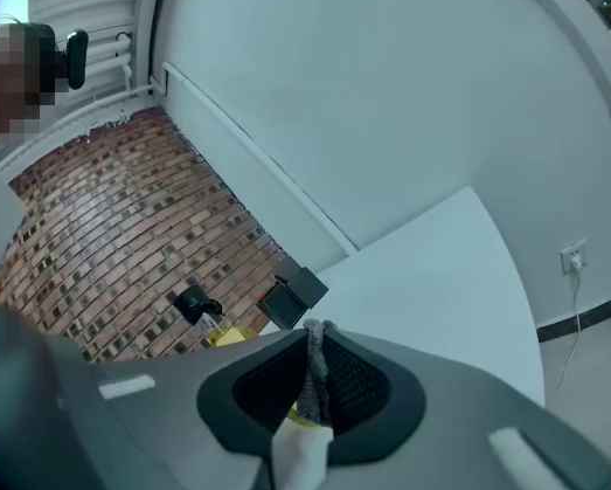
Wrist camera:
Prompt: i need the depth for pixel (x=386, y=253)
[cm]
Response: 40.4 cm

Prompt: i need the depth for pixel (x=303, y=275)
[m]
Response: 0.507 m

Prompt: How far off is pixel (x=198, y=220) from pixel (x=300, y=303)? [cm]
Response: 67.6 cm

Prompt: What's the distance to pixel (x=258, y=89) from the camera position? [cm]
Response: 47.9 cm

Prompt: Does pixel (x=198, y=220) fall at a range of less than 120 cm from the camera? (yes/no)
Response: yes

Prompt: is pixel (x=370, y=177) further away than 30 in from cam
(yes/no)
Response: no

